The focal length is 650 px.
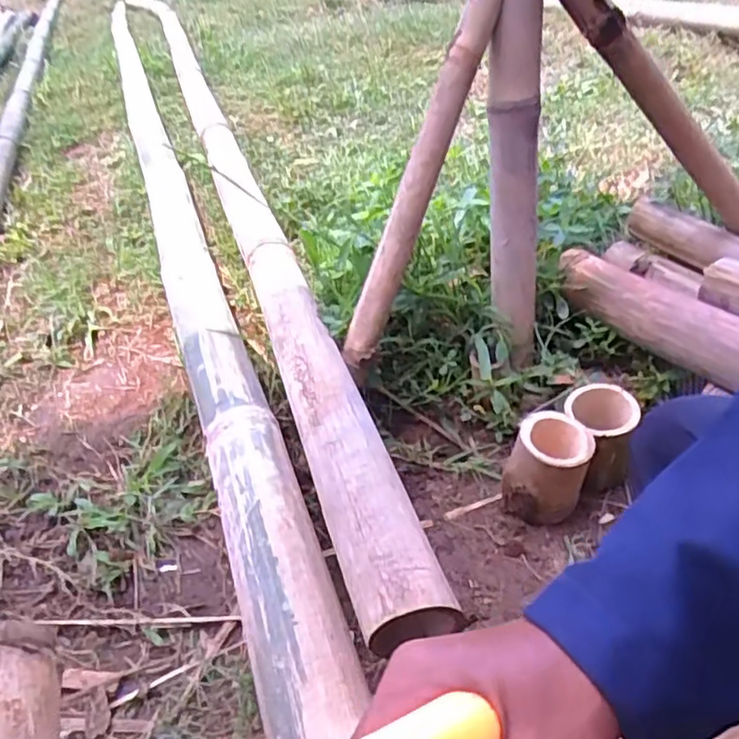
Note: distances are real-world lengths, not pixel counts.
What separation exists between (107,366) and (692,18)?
1.892 m

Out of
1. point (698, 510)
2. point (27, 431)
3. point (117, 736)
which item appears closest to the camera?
point (698, 510)

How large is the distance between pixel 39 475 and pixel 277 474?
362 mm

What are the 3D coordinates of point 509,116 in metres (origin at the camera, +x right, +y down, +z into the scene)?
(0.150, -0.270, 0.692)

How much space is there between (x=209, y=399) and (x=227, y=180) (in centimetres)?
71.8

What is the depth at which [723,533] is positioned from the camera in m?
0.260

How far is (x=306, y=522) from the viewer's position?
59.2 cm

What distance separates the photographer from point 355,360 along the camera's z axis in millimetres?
760

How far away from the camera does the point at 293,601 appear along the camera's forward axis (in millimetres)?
511

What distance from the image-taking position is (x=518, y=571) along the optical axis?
679 millimetres

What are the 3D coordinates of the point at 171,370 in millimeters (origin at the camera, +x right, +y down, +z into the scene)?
(-271, 2, 885)

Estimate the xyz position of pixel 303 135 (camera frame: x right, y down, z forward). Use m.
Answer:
(-0.154, -0.545, 1.506)

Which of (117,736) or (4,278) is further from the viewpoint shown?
(4,278)

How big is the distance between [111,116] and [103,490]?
136.4cm

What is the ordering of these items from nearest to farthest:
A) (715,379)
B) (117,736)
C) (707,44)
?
(117,736), (715,379), (707,44)

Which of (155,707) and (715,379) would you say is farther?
(715,379)

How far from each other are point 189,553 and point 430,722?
546mm

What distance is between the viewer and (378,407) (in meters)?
0.854

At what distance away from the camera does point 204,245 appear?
1039mm

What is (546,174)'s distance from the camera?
994mm

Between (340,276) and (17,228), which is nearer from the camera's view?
(340,276)

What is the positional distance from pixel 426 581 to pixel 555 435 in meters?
0.294

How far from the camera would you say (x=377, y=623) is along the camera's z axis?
1.500 feet
